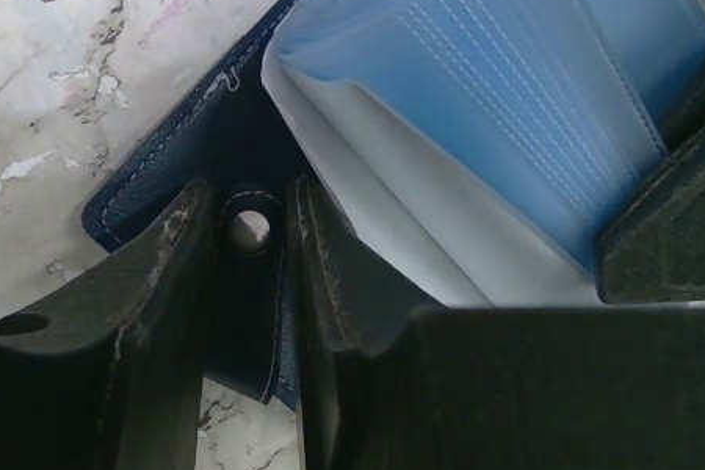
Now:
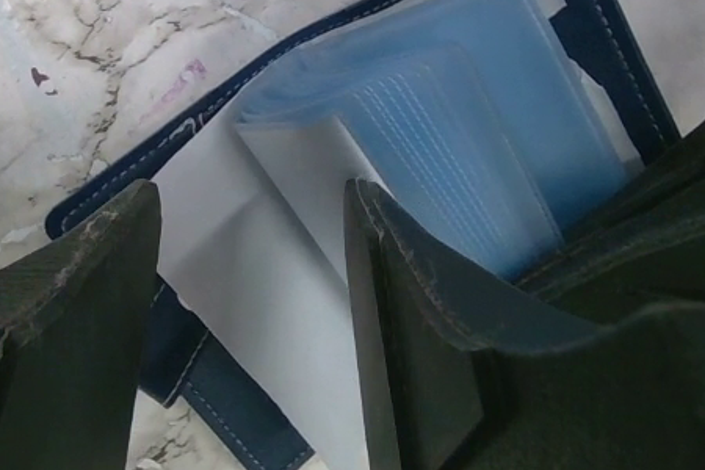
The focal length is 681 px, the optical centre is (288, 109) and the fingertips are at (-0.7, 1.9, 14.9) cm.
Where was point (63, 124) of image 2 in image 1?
[64, 35]
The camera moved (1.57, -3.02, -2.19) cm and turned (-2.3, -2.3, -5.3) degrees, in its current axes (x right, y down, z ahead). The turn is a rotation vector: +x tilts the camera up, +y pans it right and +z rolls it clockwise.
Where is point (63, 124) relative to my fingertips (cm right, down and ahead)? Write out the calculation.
In image 1: (64, 35)
Lens distortion: small
With the camera's turn undone = (64, 35) rotated by (2.3, 2.3, 5.3) degrees = (102, -11)
Disparity in y = -11 − 124 = -135 px
Pixels from centre = -11 − 109 = -120 px
Depth = (focal length × move down − pixels from centre × move ahead) ÷ disparity = (681 × (-3.02) − (-120) × (-2.19)) ÷ (-135) = (-2056.62 − 262.8) ÷ (-135) = -2319.42 ÷ (-135) = 17.2 cm
Right of the camera = (x − centre x) × depth ÷ focal length = (63 − 288) × 17.2 ÷ 681 = -5.7 cm
Down from the camera = (y − centre y) × depth ÷ focal length = (124 − 109) × 17.2 ÷ 681 = 0.4 cm
From the fingertips = (right, down, depth) − fingertips = (-5.7, 0.4, 17.2) − (-0.7, 1.9, 14.9) = (-5.0, -1.5, 2.3) cm
Is that point where the fingertips would close? no
